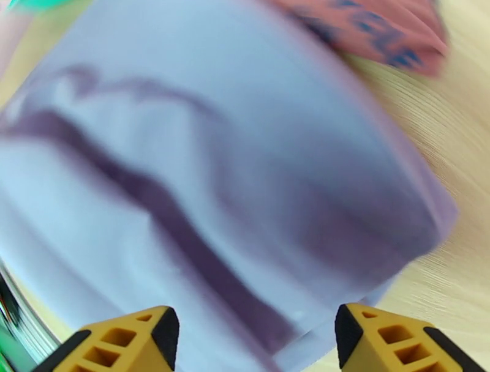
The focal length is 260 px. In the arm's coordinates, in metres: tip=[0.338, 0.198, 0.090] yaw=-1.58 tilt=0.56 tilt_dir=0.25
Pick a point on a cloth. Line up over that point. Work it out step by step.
Cloth: pixel (223, 210)
Going straight down, the gripper lands at: (274, 274)
Error right in the picture ~ -0.034 m
Error up in the picture ~ 0.043 m
Picture right, in the arm's axes = (cos(yaw), sin(yaw)) = (cos(-1.58), sin(-1.58)) = (-0.009, -1.000)
Picture up, in the arm's axes = (-sin(yaw), cos(yaw)) = (1.000, -0.009)
Move = error right * picture right + error up * picture up = -0.034 * (-0.009, -1.000) + 0.043 * (1.000, -0.009) = (0.043, 0.034) m
Goal = tip + move = (0.338, 0.198) + (0.043, 0.034) = (0.381, 0.232) m
Distance to move = sqrt(0.043**2 + 0.034**2) = 0.055 m
Already lined up (within 0.02 m)? 0.055 >= 0.02, so no
